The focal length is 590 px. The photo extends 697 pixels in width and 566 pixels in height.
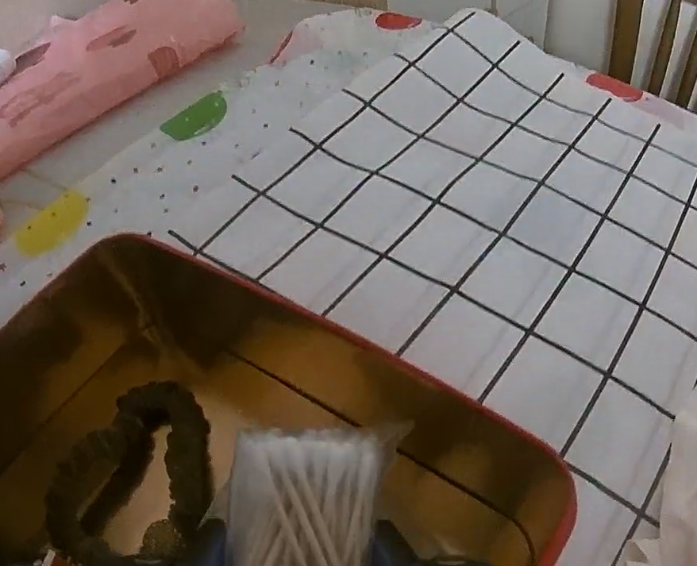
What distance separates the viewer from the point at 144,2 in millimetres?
491

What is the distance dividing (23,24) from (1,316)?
466mm

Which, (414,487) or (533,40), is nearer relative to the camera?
(414,487)

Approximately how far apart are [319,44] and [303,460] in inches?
14.54

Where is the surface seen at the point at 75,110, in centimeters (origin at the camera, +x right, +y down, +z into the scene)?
(-19.3, -13.3, 38.6)

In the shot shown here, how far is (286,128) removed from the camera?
0.366 m

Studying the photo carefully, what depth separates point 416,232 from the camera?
0.290 meters

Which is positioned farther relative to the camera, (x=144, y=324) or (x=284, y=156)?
(x=284, y=156)

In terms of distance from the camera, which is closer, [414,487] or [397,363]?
[397,363]

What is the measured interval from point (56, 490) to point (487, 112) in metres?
0.320

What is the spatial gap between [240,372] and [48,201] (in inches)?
8.00

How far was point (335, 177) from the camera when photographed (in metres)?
0.320

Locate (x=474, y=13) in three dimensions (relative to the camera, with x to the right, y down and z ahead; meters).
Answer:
(0.094, -0.203, 0.399)

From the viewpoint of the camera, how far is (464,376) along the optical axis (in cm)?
23.2

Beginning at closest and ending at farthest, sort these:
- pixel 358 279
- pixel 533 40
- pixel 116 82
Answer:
1. pixel 358 279
2. pixel 116 82
3. pixel 533 40

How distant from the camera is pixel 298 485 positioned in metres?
0.133

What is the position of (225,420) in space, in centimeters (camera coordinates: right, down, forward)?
(-4.8, 5.3, 22.1)

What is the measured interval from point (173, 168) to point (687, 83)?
0.911 m

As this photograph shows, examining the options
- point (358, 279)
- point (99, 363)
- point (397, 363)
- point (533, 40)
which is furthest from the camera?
point (533, 40)

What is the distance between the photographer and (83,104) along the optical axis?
1.276 feet

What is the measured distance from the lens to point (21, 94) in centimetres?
43.3

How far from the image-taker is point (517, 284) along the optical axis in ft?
0.868

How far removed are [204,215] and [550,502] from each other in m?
0.224
